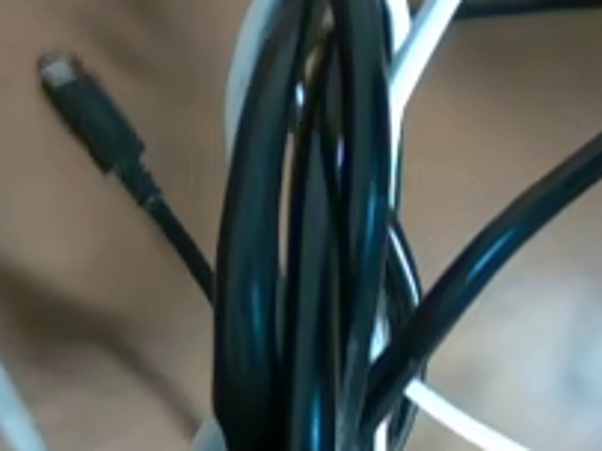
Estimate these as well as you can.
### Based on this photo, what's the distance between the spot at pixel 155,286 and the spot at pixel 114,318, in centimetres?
1.3 cm

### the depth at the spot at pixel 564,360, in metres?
0.352 m

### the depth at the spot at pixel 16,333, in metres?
0.204 m

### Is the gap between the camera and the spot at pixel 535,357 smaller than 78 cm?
Yep

